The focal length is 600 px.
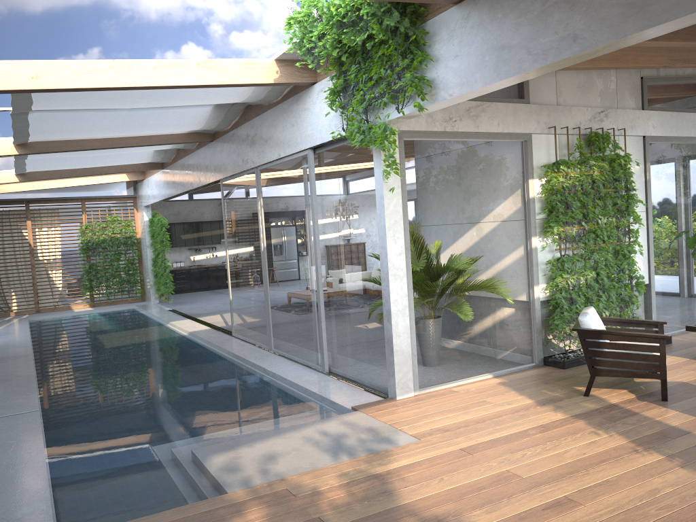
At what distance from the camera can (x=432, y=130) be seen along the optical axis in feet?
20.1

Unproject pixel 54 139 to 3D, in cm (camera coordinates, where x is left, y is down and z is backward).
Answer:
(455, -188, -933)

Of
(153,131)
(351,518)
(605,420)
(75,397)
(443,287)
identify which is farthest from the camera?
(153,131)

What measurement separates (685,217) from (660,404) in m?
3.97

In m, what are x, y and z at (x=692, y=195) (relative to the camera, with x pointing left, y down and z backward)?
(-4.74, -0.90, -8.31)

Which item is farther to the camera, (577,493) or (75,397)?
(75,397)

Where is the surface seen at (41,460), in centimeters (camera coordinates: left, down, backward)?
(252, 164, -496)

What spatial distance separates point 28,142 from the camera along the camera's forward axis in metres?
9.24

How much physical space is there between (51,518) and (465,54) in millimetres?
4370

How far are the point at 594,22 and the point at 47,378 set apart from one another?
8.02 m

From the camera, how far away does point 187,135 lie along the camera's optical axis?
10.4 metres

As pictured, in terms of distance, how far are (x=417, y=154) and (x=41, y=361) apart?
725 centimetres

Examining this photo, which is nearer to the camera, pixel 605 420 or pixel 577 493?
pixel 577 493

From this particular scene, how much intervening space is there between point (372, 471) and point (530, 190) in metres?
3.90

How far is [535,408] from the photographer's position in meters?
5.40

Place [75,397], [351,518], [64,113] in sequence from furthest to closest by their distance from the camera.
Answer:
[64,113] > [75,397] > [351,518]

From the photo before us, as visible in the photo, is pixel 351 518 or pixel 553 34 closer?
pixel 351 518

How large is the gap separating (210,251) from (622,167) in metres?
15.4

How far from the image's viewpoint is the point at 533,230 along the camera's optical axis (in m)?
6.83

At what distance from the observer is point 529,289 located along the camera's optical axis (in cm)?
687

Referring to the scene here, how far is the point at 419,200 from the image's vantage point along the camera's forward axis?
20.1ft

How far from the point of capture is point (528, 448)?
14.7 feet

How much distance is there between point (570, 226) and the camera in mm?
6864
